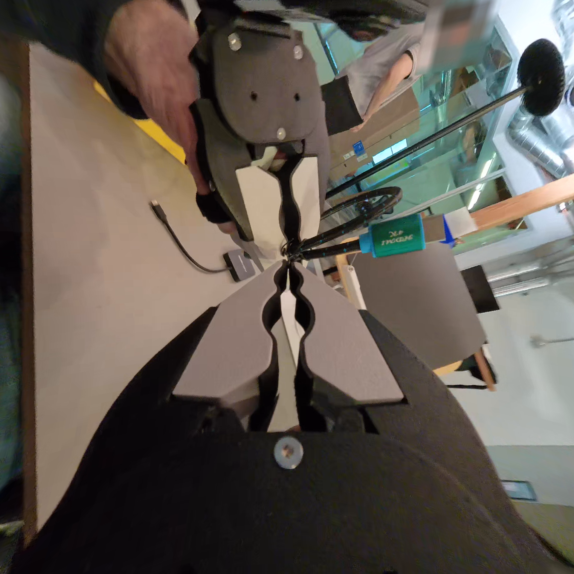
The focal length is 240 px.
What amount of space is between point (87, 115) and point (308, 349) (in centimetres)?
43.6

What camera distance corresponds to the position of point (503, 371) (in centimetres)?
366.5

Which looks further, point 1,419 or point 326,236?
point 1,419

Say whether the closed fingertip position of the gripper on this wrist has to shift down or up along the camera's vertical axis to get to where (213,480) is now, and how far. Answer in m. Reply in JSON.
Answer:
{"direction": "down", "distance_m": 0.051}

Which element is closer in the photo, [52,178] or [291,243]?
[291,243]

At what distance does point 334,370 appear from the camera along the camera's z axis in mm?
71

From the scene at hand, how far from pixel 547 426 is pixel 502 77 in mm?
4590

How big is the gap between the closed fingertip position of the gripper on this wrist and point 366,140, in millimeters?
4072

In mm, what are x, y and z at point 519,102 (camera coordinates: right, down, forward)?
(2777, -2201, 2881)

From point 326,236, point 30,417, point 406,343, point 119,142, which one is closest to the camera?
point 326,236

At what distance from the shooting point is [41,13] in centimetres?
13.8

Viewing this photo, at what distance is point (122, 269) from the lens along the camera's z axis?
292 mm

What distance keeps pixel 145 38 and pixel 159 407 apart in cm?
19.2

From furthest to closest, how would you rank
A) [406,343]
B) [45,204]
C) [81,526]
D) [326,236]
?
1. [406,343]
2. [45,204]
3. [326,236]
4. [81,526]

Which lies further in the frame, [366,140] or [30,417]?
[366,140]

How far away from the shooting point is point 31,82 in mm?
272

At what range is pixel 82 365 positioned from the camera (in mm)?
232

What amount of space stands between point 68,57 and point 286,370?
1.635 ft

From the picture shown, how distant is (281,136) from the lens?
13.9 centimetres

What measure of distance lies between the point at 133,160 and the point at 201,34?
31.5cm

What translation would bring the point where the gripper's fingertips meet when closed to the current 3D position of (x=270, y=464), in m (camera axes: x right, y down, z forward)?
(-0.004, 0.050, -0.105)

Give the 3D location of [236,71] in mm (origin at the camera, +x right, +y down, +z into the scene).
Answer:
(-24, -103, 116)

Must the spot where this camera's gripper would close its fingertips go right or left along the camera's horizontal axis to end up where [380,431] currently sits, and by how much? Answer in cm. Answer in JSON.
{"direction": "right", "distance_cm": 2.2}

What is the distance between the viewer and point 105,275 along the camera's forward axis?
0.898ft

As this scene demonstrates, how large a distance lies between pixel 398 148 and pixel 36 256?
518.4 cm

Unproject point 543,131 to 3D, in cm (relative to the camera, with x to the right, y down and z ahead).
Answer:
(297.7, -180.2, 279.9)

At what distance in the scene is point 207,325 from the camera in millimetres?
86
